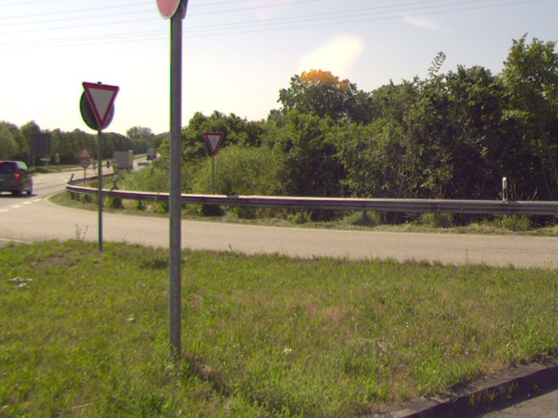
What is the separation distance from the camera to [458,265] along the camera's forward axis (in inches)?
356

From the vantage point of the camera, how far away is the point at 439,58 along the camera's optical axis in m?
21.3

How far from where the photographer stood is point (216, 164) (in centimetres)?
3698

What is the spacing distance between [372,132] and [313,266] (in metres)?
18.3

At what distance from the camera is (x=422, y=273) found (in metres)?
8.37

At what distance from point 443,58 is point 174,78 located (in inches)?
730

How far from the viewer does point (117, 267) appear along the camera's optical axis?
965 cm

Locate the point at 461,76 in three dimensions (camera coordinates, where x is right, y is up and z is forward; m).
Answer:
(6.65, 4.64, 22.46)

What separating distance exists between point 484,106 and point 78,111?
15.5 m

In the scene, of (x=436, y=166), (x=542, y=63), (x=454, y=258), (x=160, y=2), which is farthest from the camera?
(x=436, y=166)

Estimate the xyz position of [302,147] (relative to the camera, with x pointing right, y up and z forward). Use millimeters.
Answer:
(1029, 2469, 26568)

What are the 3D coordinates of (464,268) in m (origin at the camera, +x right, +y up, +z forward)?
(2.59, -0.81, 8.72)

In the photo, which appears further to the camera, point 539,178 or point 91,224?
point 539,178

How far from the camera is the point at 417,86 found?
2374 cm

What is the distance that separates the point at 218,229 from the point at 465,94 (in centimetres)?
1110

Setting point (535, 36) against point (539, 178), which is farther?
point (539, 178)

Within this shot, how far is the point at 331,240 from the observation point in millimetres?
13735

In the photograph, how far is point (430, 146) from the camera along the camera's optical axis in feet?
71.7

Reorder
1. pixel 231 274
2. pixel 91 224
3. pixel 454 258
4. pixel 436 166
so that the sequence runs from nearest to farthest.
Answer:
pixel 231 274 → pixel 454 258 → pixel 91 224 → pixel 436 166

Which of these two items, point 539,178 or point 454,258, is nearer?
point 454,258

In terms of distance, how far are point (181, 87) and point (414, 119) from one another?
18621 millimetres

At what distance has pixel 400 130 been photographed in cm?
2567

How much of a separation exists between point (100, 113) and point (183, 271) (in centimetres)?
414
